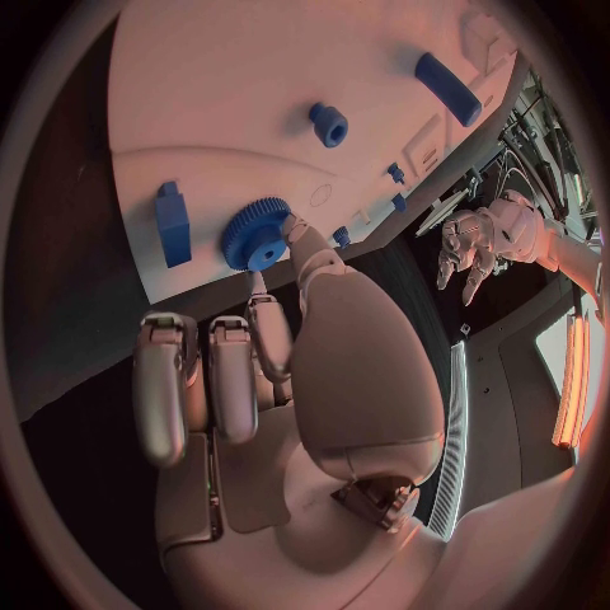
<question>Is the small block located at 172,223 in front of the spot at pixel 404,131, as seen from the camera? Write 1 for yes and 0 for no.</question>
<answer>1</answer>
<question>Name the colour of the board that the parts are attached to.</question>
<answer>White, with a pinkish tint</answer>
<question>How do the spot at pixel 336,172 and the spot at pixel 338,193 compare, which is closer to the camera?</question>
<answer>The spot at pixel 336,172</answer>
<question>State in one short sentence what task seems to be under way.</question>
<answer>A robot hand is gripping a toothed gear at a board of parts, seemingly to place or remove it.</answer>
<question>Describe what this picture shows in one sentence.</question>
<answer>A fisheye view shows a robot hand pinching a blue gear by a pale board holding other blue parts, with a second robot hand off to the right.</answer>
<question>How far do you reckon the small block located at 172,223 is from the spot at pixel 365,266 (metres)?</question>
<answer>Approximately 1.154 m</answer>
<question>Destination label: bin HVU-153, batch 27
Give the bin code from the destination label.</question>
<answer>HVU-153</answer>
